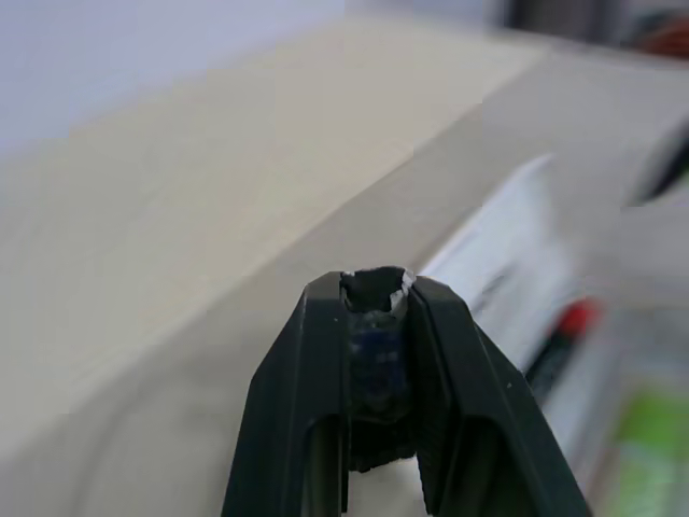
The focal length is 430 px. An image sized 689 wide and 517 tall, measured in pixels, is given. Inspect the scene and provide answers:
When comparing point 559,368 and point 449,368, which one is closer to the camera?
point 449,368

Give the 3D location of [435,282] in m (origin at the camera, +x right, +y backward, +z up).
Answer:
(0.019, -0.087, -0.004)

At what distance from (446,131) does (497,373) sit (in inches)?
15.97

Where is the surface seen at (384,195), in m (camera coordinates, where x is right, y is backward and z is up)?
(0.035, -0.360, 0.056)

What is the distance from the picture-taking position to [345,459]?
0.062 m

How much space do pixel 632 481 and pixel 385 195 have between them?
25.2 cm

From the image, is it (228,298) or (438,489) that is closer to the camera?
(438,489)

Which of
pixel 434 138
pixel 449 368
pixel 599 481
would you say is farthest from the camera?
pixel 434 138

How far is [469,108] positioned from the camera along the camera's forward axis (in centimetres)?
47.0

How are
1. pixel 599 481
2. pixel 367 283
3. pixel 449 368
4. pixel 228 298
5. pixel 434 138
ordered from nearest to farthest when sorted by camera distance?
pixel 449 368 → pixel 367 283 → pixel 599 481 → pixel 228 298 → pixel 434 138

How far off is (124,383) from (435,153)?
319mm

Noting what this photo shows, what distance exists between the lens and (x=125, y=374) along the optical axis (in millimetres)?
252

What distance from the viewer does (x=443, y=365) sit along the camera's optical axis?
6.5 centimetres

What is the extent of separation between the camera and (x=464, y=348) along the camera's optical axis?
66mm

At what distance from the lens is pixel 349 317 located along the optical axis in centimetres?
8.2

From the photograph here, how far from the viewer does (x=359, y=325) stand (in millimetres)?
79

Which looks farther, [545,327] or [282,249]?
[282,249]

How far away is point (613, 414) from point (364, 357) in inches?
7.02

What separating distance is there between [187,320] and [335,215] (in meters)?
0.140

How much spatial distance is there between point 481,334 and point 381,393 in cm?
2.1

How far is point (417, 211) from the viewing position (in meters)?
0.340

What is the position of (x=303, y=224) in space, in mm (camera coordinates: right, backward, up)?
(-32, -342, 30)

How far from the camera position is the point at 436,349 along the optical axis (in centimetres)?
6.7
